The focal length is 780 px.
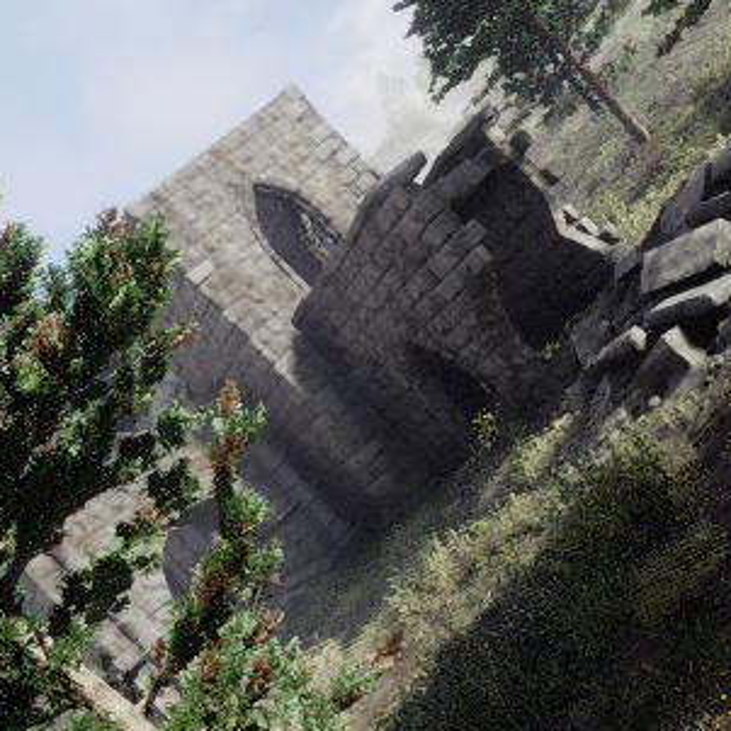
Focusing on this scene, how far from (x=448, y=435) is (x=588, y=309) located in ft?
13.3

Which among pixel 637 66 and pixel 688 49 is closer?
pixel 688 49

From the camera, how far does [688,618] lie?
686 centimetres

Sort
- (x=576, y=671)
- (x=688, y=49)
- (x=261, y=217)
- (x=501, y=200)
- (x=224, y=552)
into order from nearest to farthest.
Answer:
(x=224, y=552)
(x=576, y=671)
(x=501, y=200)
(x=261, y=217)
(x=688, y=49)

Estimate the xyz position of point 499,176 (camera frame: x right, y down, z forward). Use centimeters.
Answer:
(251, -358, 1729)

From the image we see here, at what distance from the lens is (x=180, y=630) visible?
567cm

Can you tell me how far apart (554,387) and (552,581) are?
5.82 m

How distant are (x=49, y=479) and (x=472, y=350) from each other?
10.4 m

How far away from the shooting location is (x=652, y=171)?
68.9 feet

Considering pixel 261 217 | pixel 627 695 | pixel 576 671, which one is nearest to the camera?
pixel 627 695

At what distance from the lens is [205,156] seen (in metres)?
20.1

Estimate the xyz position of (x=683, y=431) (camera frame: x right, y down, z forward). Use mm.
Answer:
(3715, 889, 9967)

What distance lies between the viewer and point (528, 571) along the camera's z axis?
33.6 ft

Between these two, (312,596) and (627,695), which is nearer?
(627,695)

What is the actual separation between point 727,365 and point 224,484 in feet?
21.7

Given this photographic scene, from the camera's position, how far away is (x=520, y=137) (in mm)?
16853

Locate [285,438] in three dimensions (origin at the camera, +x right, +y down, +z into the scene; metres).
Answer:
(-2.19, 2.01, 20.63)

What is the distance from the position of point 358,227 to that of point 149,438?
348 inches

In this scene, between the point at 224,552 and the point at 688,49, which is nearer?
the point at 224,552

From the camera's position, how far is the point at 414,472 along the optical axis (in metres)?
18.9

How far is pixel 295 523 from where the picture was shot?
20.0 metres

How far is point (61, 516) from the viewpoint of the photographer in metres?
6.50

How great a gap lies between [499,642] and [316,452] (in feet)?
35.8
